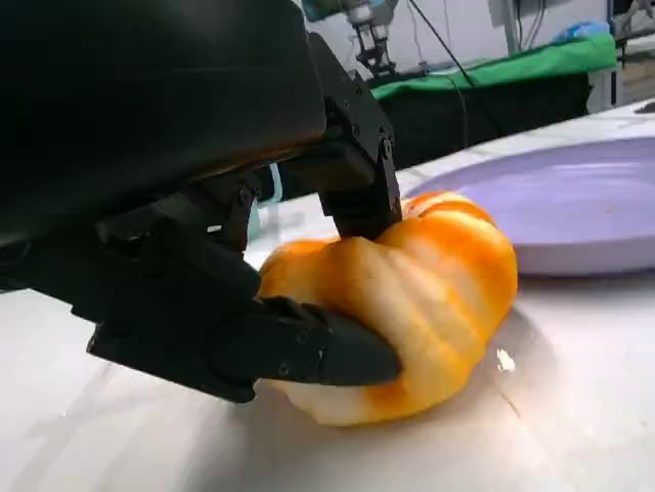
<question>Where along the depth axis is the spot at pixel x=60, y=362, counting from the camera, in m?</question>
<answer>Looks like 0.245m.</answer>
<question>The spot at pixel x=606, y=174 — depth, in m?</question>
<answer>Close to 0.285m.</answer>
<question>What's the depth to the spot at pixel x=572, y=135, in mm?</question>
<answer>Its depth is about 473mm.</answer>
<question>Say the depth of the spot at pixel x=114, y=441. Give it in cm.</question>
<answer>Around 16.2cm.</answer>
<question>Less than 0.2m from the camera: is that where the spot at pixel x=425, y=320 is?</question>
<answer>yes</answer>
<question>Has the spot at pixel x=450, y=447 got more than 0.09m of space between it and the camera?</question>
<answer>yes</answer>
